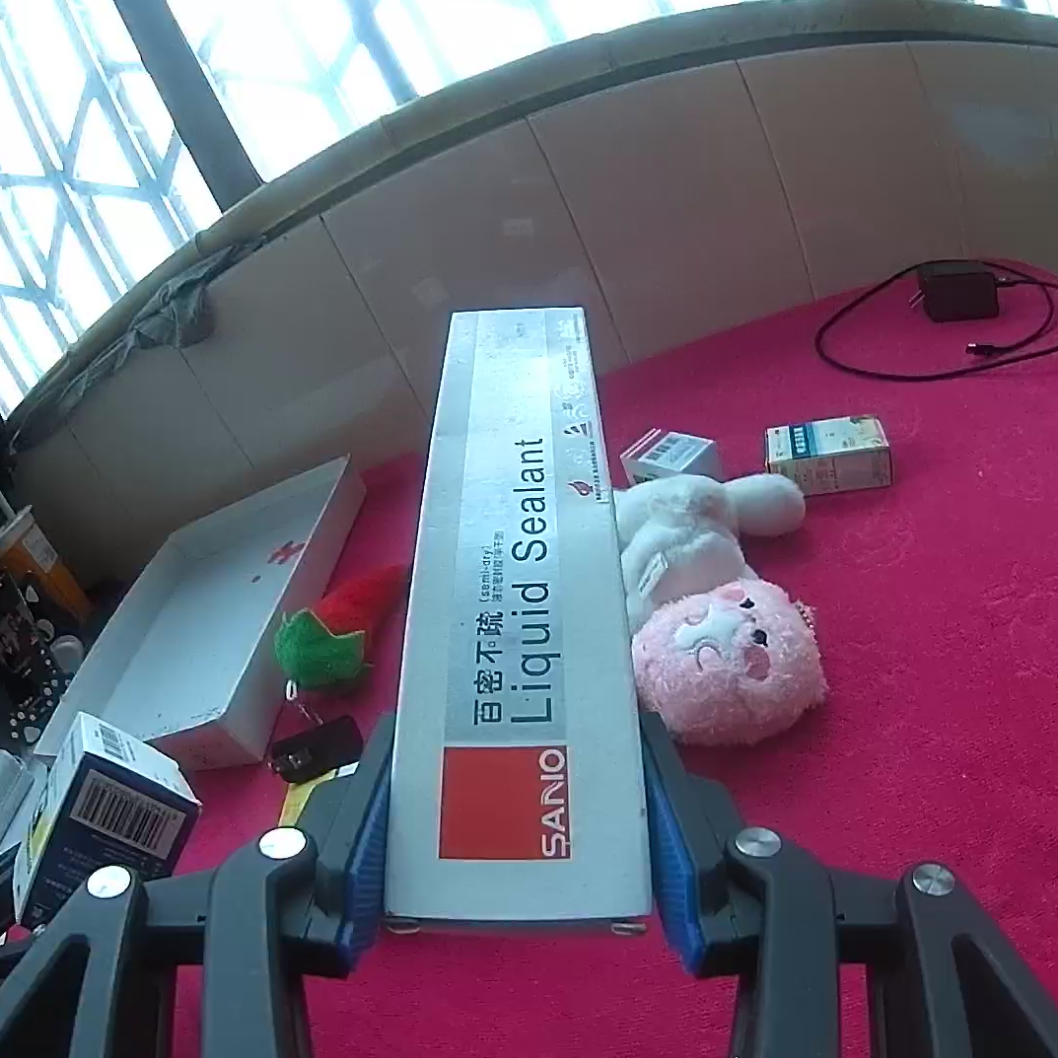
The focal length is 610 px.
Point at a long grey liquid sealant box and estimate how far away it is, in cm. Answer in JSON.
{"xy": [518, 803], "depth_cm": 9.4}
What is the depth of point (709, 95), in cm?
38.7
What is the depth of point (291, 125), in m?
0.558
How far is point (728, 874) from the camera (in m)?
0.073
